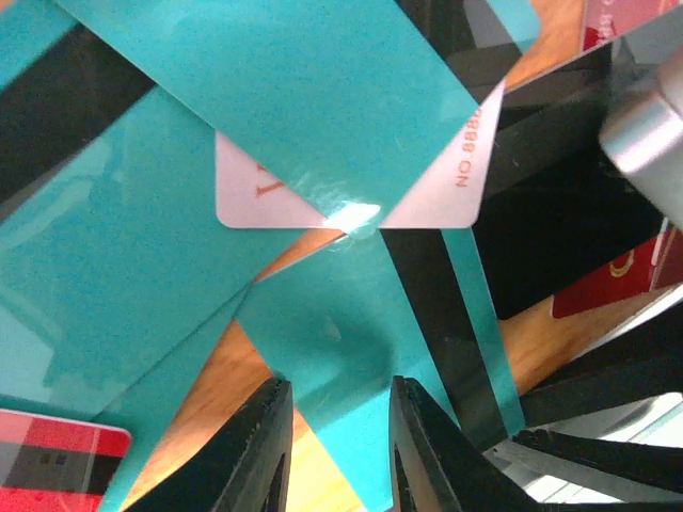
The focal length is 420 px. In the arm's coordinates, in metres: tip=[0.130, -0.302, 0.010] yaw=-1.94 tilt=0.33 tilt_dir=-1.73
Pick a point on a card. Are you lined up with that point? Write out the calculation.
Card: at (60, 463)
Going straight down, the gripper lands at: (335, 389)
Gap right in the picture ≈ -0.058 m
Gap up in the picture ≈ -0.002 m
Picture right, in the arm's axes = (cos(yaw), sin(yaw)) = (cos(-1.94), sin(-1.94)) = (-0.361, -0.933)
Picture up, in the arm's axes = (-sin(yaw), cos(yaw)) = (0.933, -0.361)
Move = gap right × picture right + gap up × picture up = -0.058 × (-0.361, -0.933) + (-0.002) × (0.933, -0.361) = (0.019, 0.055) m
Target = tip + move = (0.130, -0.302) + (0.019, 0.055) = (0.149, -0.247) m
Distance to move = √(0.019² + 0.055²) = 0.058 m
Lined up (within 0.02 m)? 0.058 ≥ 0.02, so no
